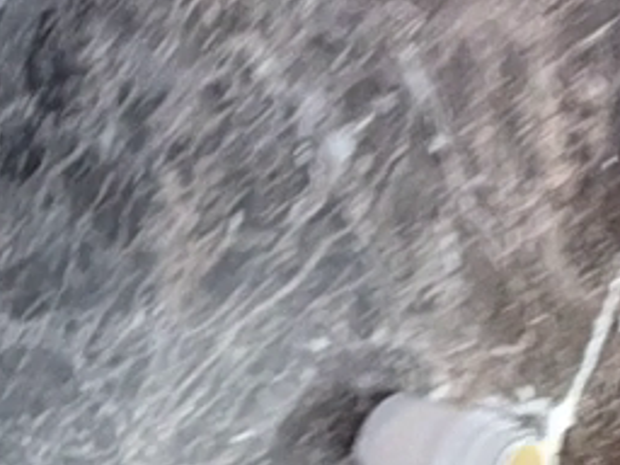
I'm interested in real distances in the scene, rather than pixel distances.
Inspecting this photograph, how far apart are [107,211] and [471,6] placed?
0.477ft

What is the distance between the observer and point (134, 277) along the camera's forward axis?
0.18m

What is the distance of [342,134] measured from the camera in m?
0.22

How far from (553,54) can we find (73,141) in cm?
18.6

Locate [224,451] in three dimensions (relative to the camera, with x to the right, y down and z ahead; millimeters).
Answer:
(-20, 53, 195)

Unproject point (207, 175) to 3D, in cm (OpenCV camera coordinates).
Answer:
(-2.4, -1.3, 19.6)

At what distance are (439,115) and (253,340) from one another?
0.09 meters

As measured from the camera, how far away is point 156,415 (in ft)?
0.60

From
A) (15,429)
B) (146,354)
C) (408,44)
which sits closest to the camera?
(15,429)

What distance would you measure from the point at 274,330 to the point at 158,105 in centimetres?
6.2

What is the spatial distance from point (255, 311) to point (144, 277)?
0.03 metres

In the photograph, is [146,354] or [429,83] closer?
[146,354]

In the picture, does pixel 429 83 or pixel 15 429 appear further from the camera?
pixel 429 83

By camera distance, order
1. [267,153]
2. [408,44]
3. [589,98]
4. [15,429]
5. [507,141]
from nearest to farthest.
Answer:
[15,429]
[267,153]
[408,44]
[507,141]
[589,98]

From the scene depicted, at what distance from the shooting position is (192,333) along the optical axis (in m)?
0.19

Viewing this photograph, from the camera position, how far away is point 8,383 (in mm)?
163

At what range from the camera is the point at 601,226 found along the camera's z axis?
0.987 ft

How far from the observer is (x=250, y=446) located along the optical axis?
0.656 ft

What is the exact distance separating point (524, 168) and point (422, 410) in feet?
0.33

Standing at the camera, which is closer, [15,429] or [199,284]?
[15,429]

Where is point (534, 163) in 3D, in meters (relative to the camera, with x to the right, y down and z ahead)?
(0.076, -0.023, 0.276)

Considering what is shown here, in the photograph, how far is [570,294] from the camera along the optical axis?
11.25 inches

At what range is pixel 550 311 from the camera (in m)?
0.28
